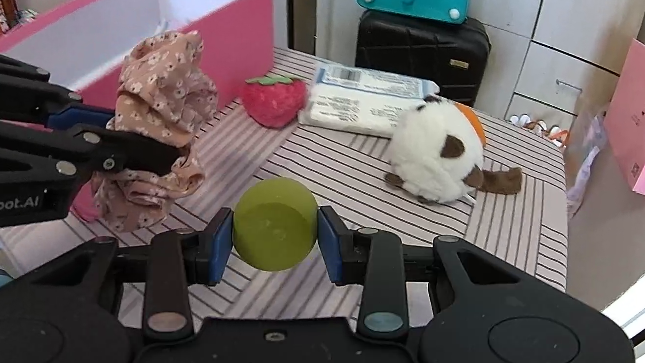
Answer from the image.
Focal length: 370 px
Input: If I stand where the camera is, which way do I move my hand to go from the white plush at (439,147) to the green ball, left or right?
Output: left
Input: If the arm must grab whichever item is horizontally nearer the left edge of the image, which does it take, the white plush at (439,147) or the strawberry plush at (274,101)?
Output: the strawberry plush
Input: If a banner gradually covered the image from the bottom up, which of the white plush at (439,147) or the green ball would be hidden first?
Output: the green ball
Input: If a depth map placed the green ball at the distance where the white plush at (439,147) really is, would the mapped distance for the green ball be too low or too high?
Output: too high
Input: Suppose someone stood far beyond both objects, looking straight back toward the camera. Which would be farther from them, the white plush at (439,147) or the green ball?
Output: the green ball
